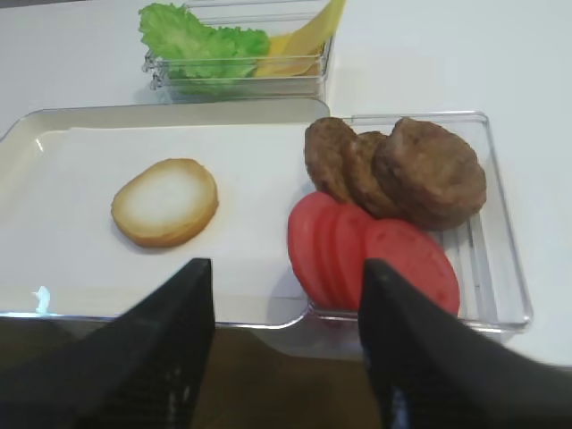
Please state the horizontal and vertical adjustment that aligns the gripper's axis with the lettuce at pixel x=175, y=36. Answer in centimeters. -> The gripper should go 12.4 cm to the left and 5.9 cm up.
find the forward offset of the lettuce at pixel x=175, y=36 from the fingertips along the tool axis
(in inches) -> 16.7 in along the approach axis.
